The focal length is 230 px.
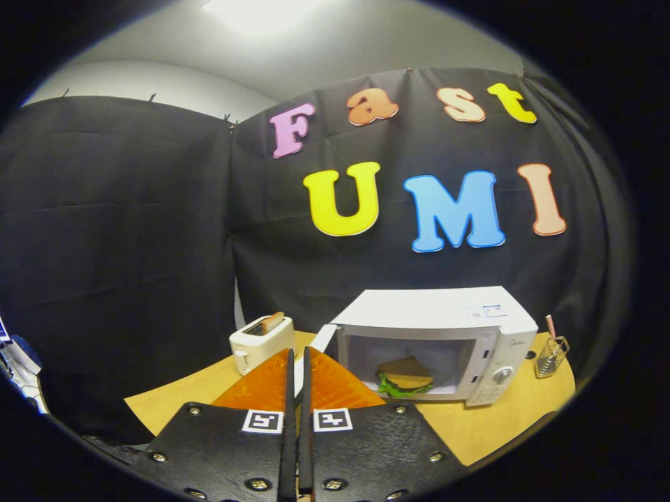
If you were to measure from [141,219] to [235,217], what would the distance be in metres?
0.486

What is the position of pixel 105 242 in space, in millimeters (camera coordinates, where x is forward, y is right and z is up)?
(484, -773, 48)

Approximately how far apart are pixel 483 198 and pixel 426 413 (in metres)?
0.757

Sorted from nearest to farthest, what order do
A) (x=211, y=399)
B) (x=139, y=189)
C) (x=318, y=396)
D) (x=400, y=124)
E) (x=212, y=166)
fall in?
(x=318, y=396) → (x=211, y=399) → (x=139, y=189) → (x=400, y=124) → (x=212, y=166)

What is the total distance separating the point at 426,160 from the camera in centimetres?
74.7

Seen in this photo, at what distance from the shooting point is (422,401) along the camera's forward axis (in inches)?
14.28

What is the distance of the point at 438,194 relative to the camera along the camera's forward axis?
2.420ft

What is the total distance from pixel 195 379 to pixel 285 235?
2.398ft

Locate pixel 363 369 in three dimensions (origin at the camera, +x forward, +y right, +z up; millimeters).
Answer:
(449, 73, -302)

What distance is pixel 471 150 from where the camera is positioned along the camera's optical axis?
2.201 ft

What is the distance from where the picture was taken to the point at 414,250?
77.9 cm

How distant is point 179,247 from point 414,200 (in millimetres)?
936

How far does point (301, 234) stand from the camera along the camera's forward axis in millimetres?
937

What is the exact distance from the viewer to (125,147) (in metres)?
0.515

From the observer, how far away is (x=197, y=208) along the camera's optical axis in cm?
86.3

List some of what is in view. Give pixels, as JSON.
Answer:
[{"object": "pale wooden table", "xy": [475, 425]}, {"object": "small wire basket", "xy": [551, 357]}]

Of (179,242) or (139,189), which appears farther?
(179,242)

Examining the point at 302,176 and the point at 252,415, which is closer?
the point at 252,415
